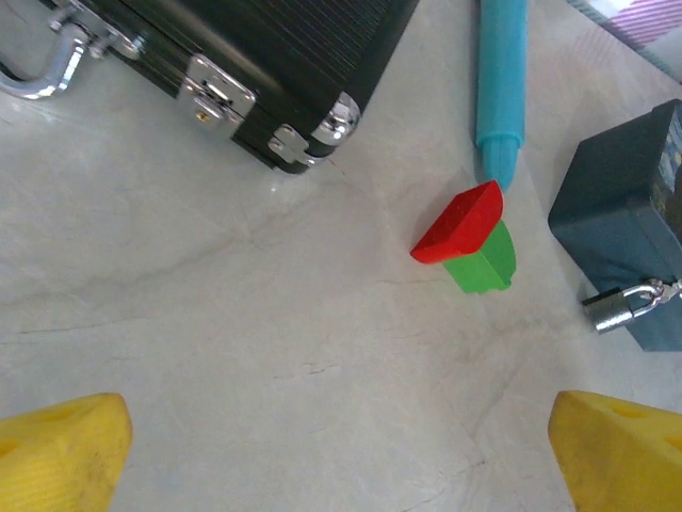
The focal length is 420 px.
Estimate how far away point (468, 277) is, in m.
0.259
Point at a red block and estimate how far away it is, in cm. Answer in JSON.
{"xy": [463, 228], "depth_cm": 23.4}
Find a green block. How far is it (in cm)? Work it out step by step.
Pixel: (484, 271)
Endpoints: (460, 286), (514, 247)
Size in the image = √((514 - 460)² + (286 - 247)²) = 67 px
Physical size ≈ 4.0 cm
Depth = focal length × physical size / size in the image = 420 × 4.0 / 67 = 25.1 cm
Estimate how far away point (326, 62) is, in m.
0.163
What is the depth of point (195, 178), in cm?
19.4
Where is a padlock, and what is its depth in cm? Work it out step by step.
Pixel: (610, 309)
Endpoints: (619, 289), (632, 321)
Size in the image = √((632 - 619)² + (321 - 289)²) = 35 px
Physical size ≈ 2.6 cm
Depth = focal length × physical size / size in the image = 420 × 2.6 / 35 = 31.2 cm
